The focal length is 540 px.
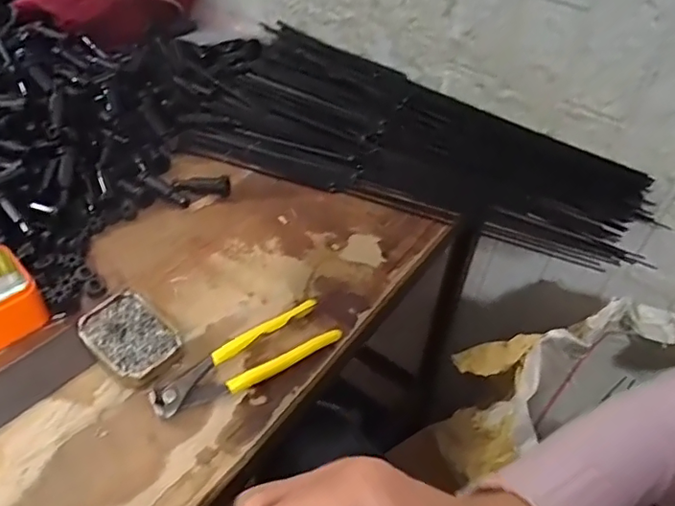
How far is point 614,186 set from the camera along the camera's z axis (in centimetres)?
60.0

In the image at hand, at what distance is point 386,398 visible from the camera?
1.09 metres

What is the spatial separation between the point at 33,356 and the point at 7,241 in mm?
140

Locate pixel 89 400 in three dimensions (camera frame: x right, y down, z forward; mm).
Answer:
(-203, 121, 444)

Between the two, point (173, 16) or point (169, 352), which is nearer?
point (169, 352)

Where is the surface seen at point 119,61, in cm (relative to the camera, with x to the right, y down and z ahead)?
(-28.5, -25.0, 70.7)

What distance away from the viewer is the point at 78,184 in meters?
0.59

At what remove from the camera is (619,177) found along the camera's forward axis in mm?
605

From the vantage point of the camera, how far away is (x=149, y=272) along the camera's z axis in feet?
1.80

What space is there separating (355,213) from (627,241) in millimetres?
306

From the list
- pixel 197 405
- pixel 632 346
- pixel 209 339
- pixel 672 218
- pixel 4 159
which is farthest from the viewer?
pixel 632 346

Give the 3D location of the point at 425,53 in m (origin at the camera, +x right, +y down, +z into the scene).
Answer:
(0.111, -0.253, 0.685)

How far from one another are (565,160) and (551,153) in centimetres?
1.7

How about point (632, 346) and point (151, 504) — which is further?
point (632, 346)

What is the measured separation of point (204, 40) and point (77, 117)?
25.1 cm

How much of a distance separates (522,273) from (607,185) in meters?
0.21

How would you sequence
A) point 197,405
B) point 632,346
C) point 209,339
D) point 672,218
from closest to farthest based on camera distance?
point 197,405, point 209,339, point 672,218, point 632,346

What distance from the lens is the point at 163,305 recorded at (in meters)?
0.51

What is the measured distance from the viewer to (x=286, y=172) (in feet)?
2.15

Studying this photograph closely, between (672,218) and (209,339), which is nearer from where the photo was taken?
(209,339)

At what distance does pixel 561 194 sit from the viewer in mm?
610

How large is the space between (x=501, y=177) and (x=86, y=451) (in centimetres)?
51.3

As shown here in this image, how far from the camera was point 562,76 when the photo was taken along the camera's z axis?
593 mm
